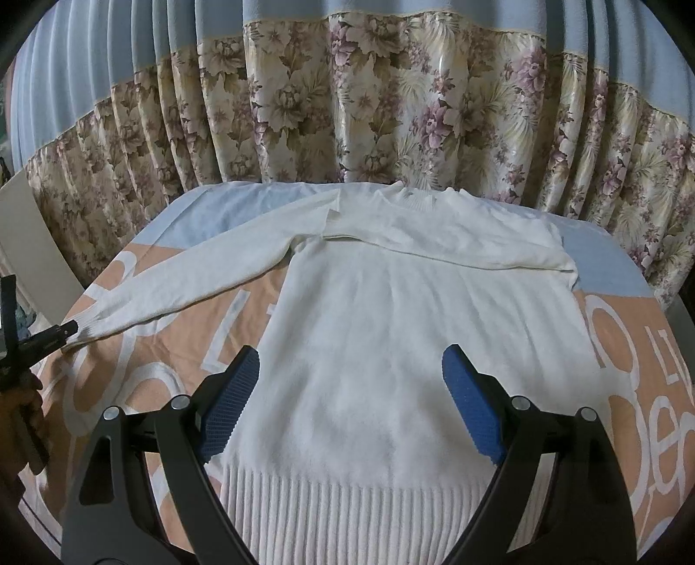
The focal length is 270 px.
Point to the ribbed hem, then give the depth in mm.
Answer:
[347, 499], 139 mm

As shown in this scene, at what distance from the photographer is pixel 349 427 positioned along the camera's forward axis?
0.600 feet

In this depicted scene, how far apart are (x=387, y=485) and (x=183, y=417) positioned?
15.8 centimetres

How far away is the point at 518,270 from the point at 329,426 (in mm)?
297

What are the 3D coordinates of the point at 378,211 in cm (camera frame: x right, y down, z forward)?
(4.8, -10.1, 40.4)

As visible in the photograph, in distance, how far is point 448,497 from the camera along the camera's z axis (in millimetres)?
134

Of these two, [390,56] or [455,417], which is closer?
[455,417]

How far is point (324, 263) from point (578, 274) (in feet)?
1.247

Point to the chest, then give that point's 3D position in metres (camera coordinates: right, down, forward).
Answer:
[427, 306], at (0.083, 0.030, 0.270)

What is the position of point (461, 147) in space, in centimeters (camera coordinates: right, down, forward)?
(29.2, -33.4, 58.7)

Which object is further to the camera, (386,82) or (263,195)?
(386,82)

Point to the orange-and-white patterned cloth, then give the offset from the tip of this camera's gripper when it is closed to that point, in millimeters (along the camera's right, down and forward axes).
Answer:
(208, 312), offset (-159, 3, 146)

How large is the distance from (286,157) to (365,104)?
0.249 metres

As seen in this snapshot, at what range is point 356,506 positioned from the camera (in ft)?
0.440

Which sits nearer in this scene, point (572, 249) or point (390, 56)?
point (572, 249)

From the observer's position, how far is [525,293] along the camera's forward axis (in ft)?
0.901

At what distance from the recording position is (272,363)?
22.5cm

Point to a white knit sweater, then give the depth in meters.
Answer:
(412, 338), 0.241 meters

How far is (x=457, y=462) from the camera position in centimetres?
15.4

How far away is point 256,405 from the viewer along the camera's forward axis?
19.2 cm

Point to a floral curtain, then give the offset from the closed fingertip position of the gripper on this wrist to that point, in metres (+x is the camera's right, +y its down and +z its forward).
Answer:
(369,109), offset (0.052, -0.453, 0.440)

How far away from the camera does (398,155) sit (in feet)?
2.229
